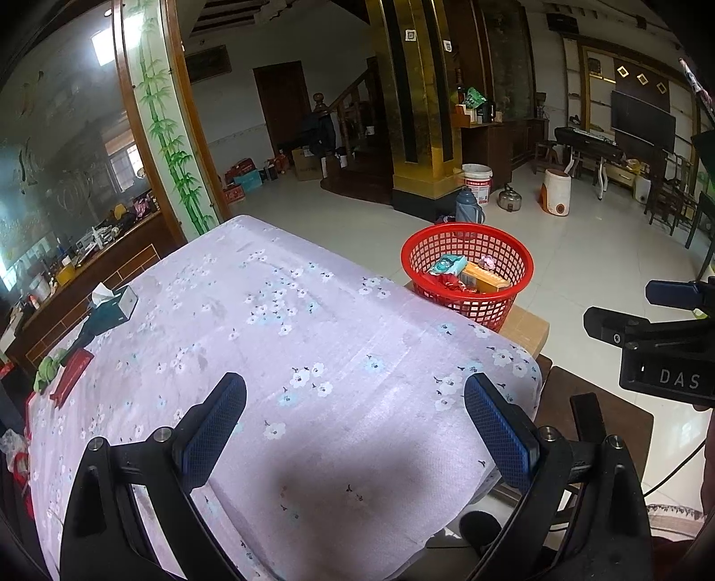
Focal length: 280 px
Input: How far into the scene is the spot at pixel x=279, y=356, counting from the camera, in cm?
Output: 34 centimetres.
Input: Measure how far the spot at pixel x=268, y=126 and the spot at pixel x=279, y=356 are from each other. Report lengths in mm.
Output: 4995 millimetres.
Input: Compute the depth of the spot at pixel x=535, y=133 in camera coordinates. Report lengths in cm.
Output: 308 centimetres.
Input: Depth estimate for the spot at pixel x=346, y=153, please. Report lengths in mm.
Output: 3126 millimetres.
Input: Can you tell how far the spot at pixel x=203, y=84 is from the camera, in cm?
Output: 293 centimetres.
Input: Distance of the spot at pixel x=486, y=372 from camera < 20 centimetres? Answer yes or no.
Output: No.
